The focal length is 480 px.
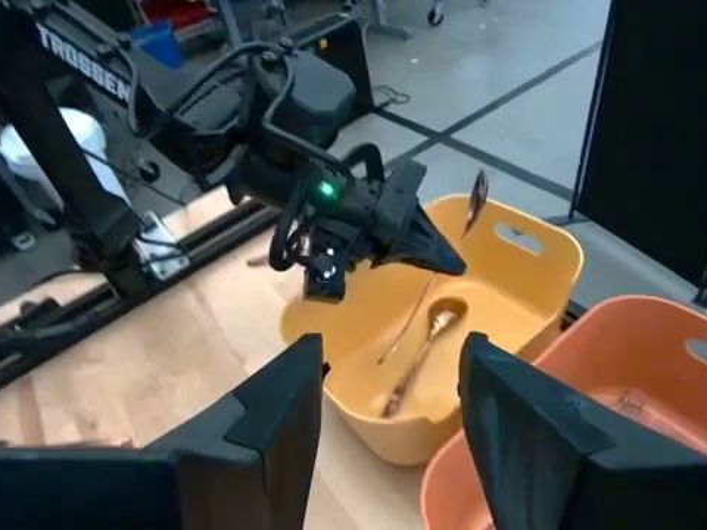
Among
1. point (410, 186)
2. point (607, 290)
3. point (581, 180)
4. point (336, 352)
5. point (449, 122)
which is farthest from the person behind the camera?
point (449, 122)

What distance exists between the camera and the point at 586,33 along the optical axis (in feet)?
9.72

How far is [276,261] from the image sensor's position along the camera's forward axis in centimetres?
40.2

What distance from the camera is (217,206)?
82.8 centimetres

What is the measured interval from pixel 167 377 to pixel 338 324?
0.792 ft

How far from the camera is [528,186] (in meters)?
2.03

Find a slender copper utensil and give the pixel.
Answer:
(476, 202)

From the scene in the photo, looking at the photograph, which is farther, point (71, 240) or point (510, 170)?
point (510, 170)

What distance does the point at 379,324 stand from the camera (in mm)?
563

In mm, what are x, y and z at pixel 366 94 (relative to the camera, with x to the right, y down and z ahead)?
(70, -987, 2763)

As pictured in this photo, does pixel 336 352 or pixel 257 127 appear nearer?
pixel 257 127

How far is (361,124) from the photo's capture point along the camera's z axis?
2727 mm

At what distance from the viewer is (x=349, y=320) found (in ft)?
1.74

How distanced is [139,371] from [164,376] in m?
0.04

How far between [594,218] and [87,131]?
2.15 meters

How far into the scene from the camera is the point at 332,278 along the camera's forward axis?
38.5cm

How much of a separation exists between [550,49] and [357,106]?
1.25 m

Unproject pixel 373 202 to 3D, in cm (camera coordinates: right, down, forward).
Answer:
(1.6, -5.2, 39.8)
